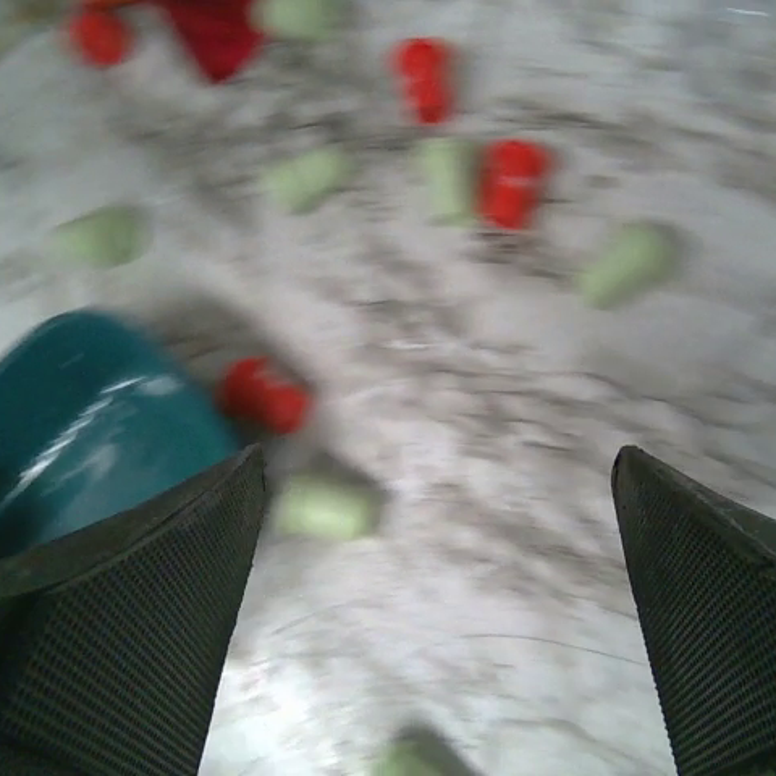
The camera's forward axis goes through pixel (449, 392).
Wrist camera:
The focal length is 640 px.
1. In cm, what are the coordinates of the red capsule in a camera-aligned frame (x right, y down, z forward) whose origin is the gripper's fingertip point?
[-9.2, -1.5, 18.9]
